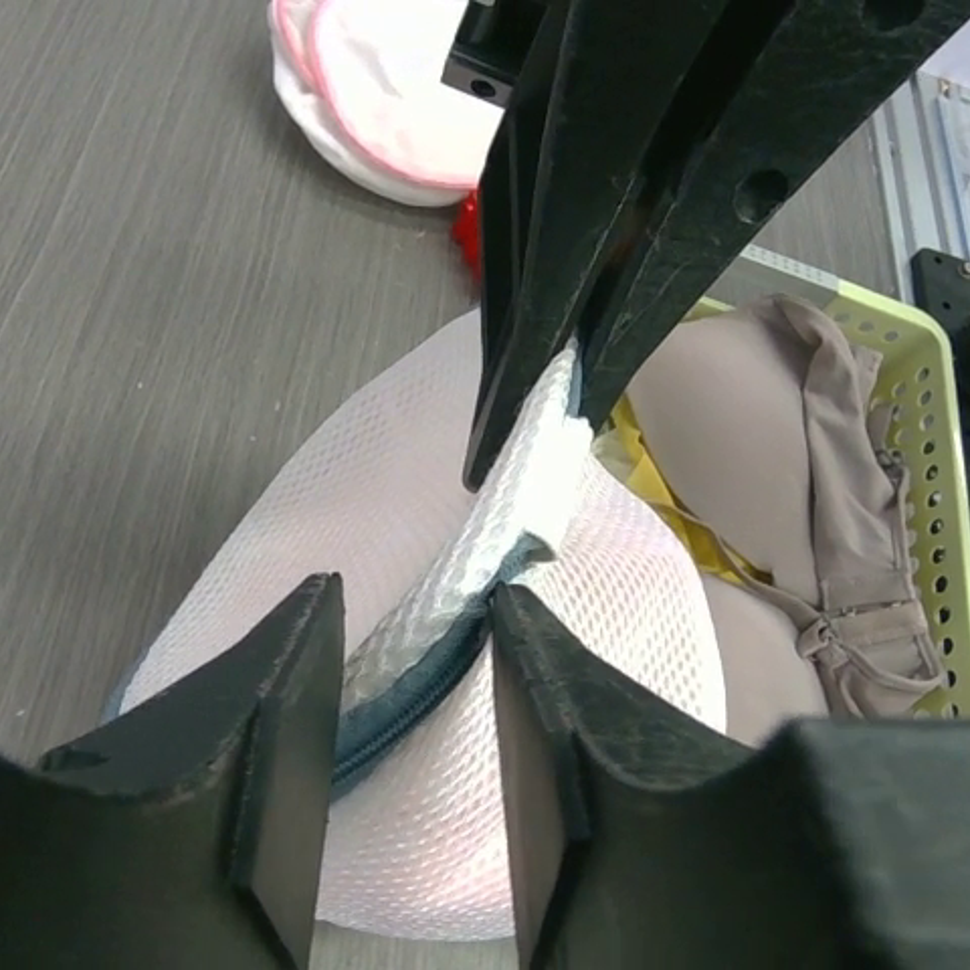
depth of the basket @ (884, 324): 17.5 in
side shift to align with the basket @ (884, 324): 9.3 in right
